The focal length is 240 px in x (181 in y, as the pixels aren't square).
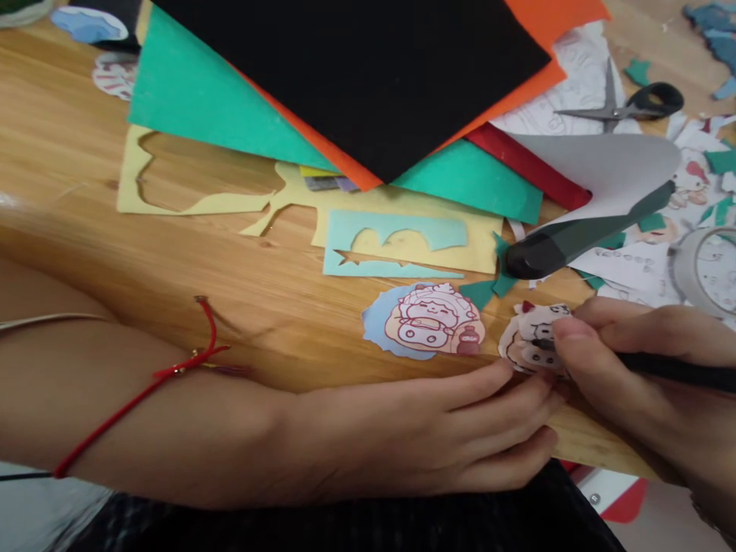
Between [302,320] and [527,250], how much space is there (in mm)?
131

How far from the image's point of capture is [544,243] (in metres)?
0.122

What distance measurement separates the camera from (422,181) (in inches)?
4.80

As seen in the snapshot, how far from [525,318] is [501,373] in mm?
46

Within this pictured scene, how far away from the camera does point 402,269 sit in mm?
136

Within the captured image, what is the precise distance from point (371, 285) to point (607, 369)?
0.366ft

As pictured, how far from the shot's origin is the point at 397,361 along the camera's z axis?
0.430 feet

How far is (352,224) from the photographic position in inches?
5.41

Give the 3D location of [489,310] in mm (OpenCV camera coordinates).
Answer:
(74, 28, 138)

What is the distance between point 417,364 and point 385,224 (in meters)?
0.106

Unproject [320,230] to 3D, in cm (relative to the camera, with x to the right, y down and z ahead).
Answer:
(-2.5, -3.3, 13.7)

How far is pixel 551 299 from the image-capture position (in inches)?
5.41

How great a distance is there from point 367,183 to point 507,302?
119mm

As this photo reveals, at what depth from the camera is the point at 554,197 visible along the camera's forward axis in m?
0.139

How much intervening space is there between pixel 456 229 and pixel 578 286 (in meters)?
0.096

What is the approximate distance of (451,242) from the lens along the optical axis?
0.138 m

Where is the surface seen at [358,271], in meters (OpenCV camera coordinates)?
(-0.005, -0.003, 0.135)

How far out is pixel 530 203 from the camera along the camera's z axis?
13.7cm
